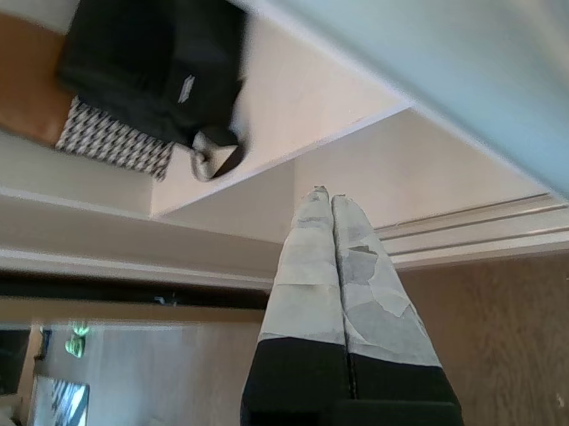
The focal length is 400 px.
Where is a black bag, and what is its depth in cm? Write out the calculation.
Location: (151, 58)
Endpoints: (59, 63), (238, 75)
Size in the image = sqrt((238 - 59)**2 + (75 - 63)**2) = 179 px
Real size ~ 30.5 cm
Distance = focal length * real size / size in the image = 400 * 30.5 / 179 = 68.2 cm
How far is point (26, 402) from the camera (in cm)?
403.8
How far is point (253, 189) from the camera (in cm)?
114.8
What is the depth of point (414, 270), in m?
0.999
